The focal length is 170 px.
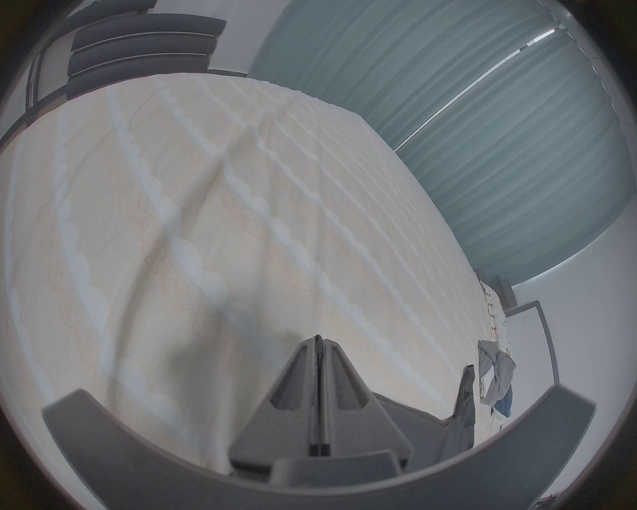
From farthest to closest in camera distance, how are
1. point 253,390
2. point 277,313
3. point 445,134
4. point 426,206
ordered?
point 445,134, point 426,206, point 277,313, point 253,390

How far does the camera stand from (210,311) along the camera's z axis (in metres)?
0.097

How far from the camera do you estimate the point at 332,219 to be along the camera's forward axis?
21.0 centimetres

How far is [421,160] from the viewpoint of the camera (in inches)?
41.73

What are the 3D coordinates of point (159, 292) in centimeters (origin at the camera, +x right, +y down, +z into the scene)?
(-9.7, 2.3, 8.2)

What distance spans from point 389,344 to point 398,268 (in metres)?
0.124

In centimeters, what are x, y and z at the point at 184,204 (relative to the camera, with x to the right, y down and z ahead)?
(-10.4, -4.0, 11.2)

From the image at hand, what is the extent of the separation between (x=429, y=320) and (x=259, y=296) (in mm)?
287

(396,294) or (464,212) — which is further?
(464,212)

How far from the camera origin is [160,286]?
83mm

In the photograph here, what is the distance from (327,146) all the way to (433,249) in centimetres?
38.9

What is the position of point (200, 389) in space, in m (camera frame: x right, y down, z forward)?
(-0.069, 0.079, 0.073)

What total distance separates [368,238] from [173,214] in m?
0.227

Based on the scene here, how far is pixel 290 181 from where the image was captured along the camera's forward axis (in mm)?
197

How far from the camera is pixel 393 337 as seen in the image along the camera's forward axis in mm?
187

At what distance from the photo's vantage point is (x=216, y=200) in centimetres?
13.1

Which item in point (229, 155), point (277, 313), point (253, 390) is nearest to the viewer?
point (253, 390)

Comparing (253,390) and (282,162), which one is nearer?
(253,390)

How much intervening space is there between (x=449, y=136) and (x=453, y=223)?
2.234 ft

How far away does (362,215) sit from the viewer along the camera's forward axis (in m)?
0.261

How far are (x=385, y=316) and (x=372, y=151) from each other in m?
0.536

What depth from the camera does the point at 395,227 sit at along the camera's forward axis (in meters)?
0.322

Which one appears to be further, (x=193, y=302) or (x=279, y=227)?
(x=279, y=227)
